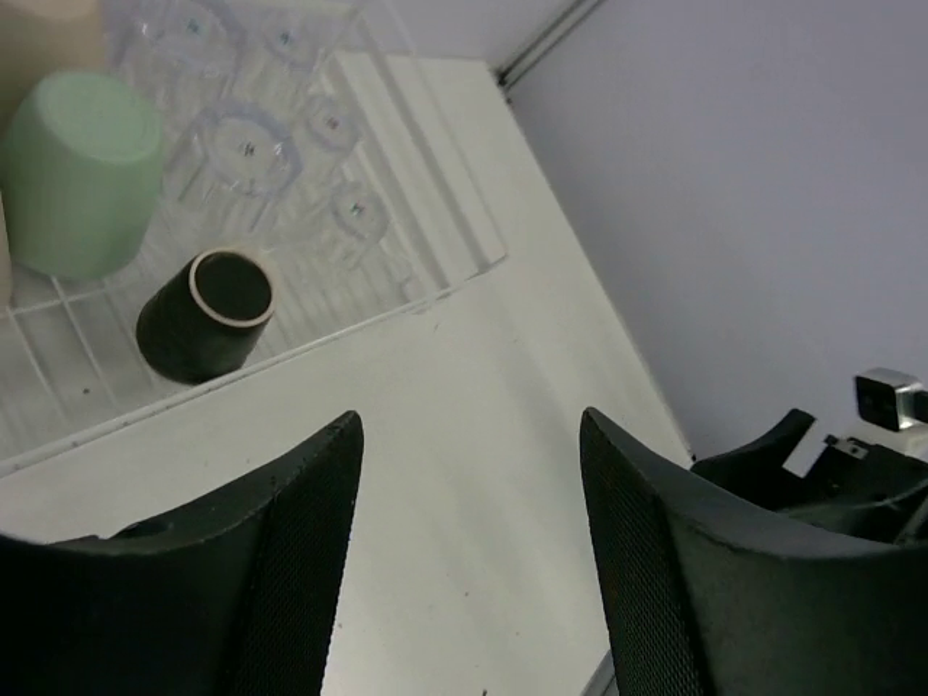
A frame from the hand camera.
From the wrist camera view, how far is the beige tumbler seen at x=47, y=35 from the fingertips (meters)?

0.285

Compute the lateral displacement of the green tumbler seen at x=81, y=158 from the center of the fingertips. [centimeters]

17.9 left

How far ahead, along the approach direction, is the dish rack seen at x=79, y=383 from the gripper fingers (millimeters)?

132

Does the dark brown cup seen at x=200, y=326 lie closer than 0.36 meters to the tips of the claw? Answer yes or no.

Yes

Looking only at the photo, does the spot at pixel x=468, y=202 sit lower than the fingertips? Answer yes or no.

No

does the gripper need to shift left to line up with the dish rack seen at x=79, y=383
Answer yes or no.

Yes

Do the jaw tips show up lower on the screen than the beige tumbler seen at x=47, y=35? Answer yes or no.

Yes

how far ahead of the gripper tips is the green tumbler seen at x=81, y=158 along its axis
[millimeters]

154

